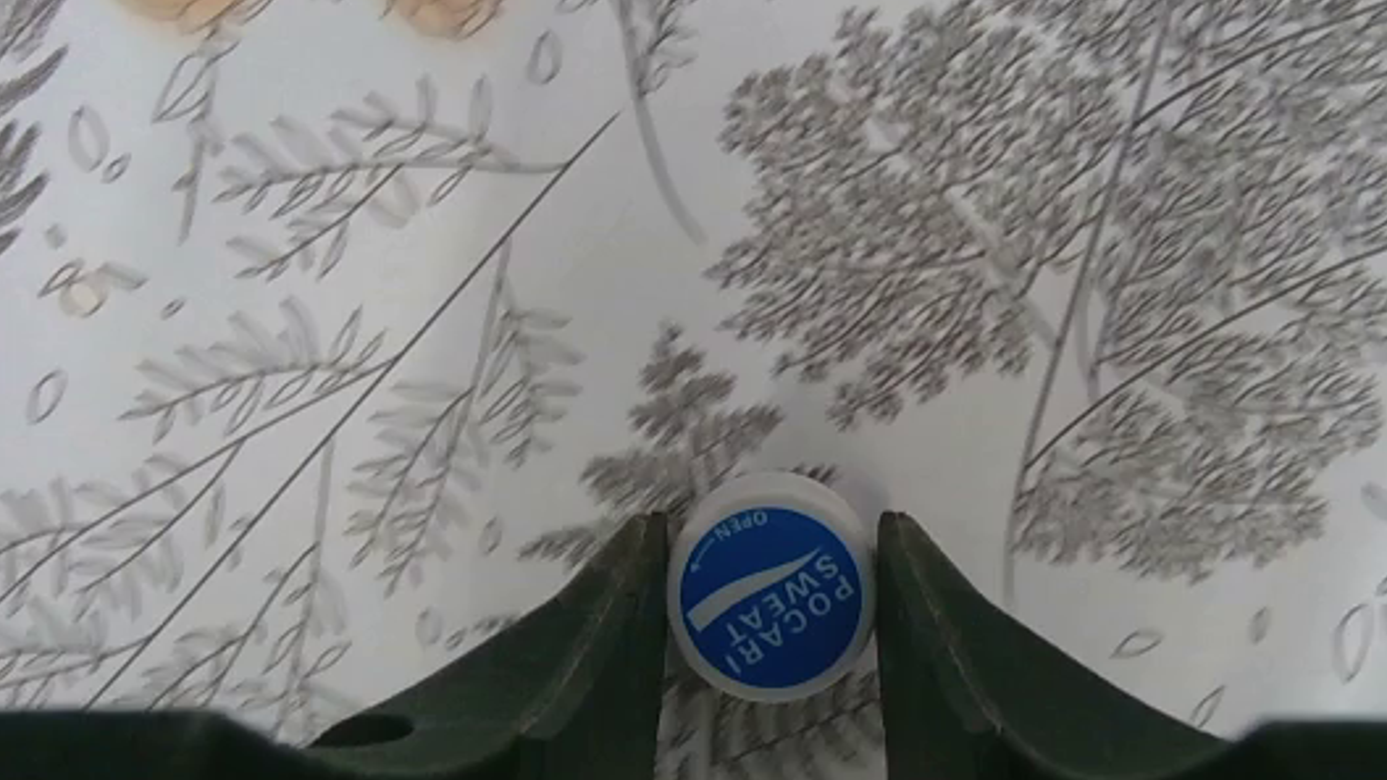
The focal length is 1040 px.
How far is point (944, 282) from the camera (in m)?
0.15
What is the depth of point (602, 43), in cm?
15.2
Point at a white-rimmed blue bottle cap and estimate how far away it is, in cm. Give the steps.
Pixel: (773, 579)
Edge pixels: (770, 474), (770, 699)
Apparent span = 699 - 474 = 225 px
True span: about 2.9 cm
Depth = focal length * true span / apparent span = 1040 * 2.9 / 225 = 13.4 cm
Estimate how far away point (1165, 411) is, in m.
0.15
